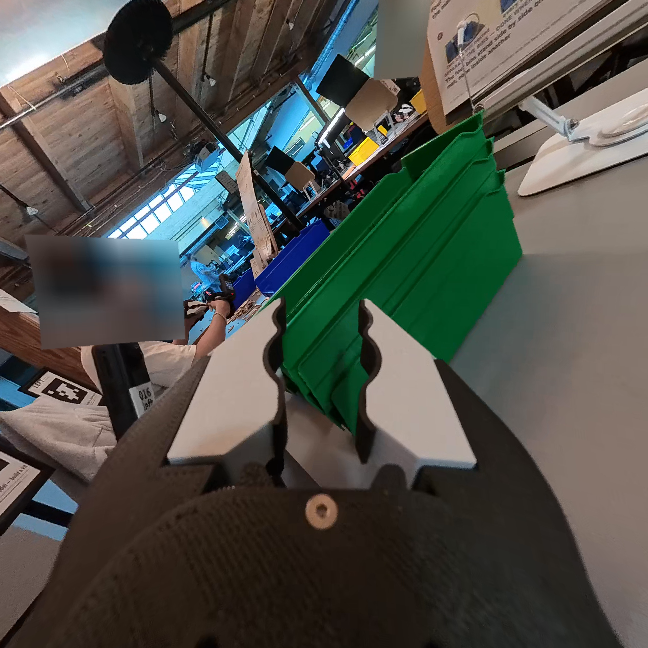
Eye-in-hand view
* **farther of the spot at pixel (x=521, y=141) and the spot at pixel (x=168, y=400):** The spot at pixel (x=521, y=141)
* **farther of the spot at pixel (x=120, y=114) and the spot at pixel (x=488, y=203):** The spot at pixel (x=120, y=114)
* **farther of the spot at pixel (x=183, y=29) and the spot at pixel (x=371, y=245):** The spot at pixel (x=183, y=29)
* **spatial distance the spot at pixel (x=371, y=245) to the spot at pixel (x=183, y=29):** 473.0 centimeters
